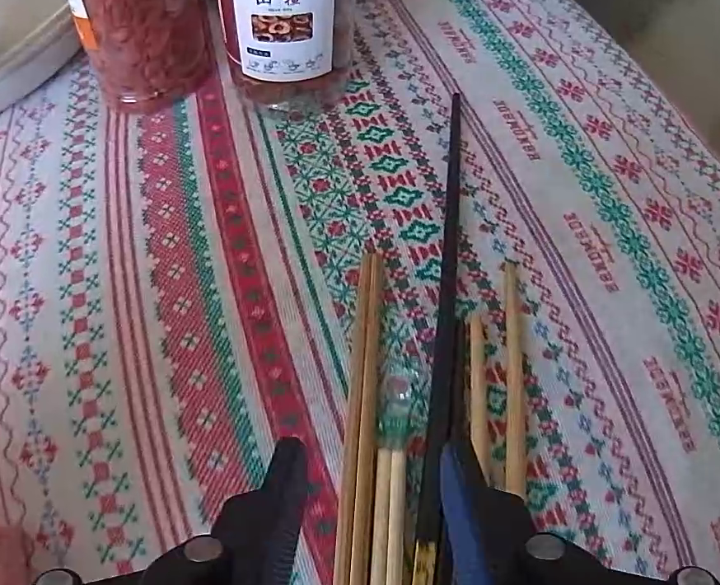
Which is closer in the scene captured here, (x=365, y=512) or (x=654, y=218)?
(x=365, y=512)

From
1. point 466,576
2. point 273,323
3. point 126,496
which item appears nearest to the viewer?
point 466,576

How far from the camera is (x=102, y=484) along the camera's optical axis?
147 mm

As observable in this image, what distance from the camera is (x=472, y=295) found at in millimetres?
187

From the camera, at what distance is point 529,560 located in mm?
71

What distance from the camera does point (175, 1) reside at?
18.4 centimetres

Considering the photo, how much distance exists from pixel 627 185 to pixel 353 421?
0.172 m

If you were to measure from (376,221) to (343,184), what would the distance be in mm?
22

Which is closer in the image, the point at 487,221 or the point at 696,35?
the point at 487,221

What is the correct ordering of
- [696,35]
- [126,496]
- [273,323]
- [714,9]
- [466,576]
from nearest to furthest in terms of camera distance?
[466,576] → [126,496] → [273,323] → [696,35] → [714,9]

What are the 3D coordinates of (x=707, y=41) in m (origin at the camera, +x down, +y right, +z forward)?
(-0.650, 0.859, 0.934)

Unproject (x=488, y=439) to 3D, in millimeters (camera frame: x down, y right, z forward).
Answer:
(48, 42, 158)

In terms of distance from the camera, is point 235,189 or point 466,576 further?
point 235,189

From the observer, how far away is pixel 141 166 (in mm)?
208

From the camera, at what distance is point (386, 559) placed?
0.454 feet

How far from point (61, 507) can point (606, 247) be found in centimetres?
23.8

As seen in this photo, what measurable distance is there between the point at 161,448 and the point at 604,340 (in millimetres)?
167

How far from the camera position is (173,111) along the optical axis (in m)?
0.225

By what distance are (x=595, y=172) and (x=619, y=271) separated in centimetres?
5.5

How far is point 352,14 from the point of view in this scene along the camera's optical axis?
19.3cm

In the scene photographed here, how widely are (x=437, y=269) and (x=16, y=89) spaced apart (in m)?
0.239

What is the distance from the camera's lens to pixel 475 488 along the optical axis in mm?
93

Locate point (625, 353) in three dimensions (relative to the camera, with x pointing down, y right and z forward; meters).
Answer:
(0.023, 0.104, 0.177)
